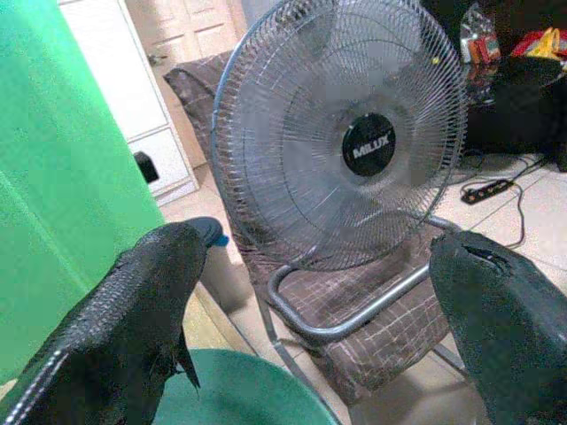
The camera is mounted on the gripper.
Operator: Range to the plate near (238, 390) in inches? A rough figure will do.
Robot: 11 inches.
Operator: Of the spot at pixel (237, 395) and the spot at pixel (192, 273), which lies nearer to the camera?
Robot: The spot at pixel (192, 273).
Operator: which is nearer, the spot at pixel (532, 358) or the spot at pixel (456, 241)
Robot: The spot at pixel (532, 358).
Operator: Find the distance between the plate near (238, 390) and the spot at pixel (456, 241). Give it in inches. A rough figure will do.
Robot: 9 inches.
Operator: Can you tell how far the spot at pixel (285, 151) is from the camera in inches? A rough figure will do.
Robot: 20 inches.
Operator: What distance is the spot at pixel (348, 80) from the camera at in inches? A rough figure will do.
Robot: 20 inches.
